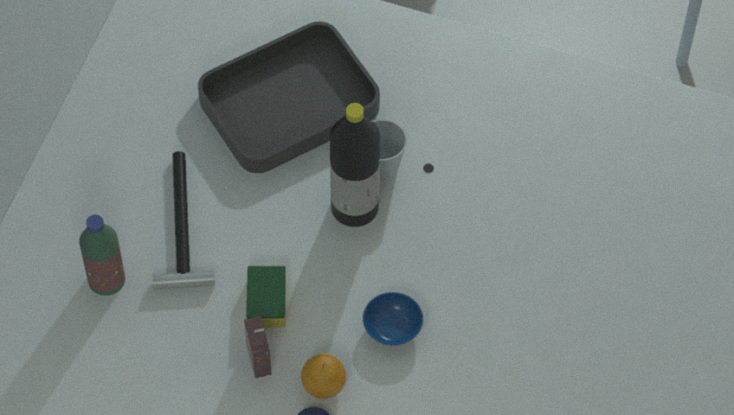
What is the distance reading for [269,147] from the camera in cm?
377.2

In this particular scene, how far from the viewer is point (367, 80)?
3812mm

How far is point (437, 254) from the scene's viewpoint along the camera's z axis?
3.654 meters

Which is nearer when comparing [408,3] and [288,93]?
[288,93]

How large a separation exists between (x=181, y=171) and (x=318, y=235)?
0.281m

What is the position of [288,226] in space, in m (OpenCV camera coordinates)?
(-0.143, 0.034, 3.684)

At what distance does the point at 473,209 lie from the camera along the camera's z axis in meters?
3.705

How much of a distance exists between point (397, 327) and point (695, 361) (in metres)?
0.525

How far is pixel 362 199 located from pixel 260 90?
1.206 ft

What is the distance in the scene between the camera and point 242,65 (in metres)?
3.844

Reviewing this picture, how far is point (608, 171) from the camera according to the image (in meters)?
3.751

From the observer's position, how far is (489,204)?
371.1 cm

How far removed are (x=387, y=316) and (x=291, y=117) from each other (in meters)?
0.463

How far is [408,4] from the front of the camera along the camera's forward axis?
478.7cm

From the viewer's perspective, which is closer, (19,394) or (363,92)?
(19,394)

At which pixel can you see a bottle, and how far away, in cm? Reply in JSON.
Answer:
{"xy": [354, 168], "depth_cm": 351.7}

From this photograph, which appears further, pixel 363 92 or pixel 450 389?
pixel 363 92

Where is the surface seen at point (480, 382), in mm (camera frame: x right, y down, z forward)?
(198, 305, 3518)
